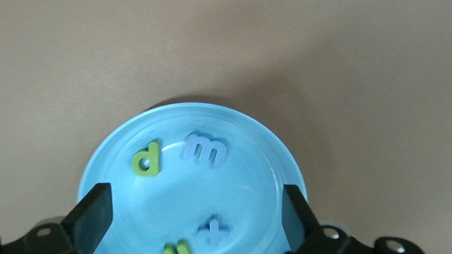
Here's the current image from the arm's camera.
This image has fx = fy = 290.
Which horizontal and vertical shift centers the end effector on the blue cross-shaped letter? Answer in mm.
right: 9 millimetres, down: 82 millimetres
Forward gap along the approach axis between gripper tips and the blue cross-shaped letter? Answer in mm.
102 millimetres
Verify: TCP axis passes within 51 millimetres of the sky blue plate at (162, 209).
no
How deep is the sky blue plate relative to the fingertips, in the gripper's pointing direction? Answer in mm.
104 millimetres
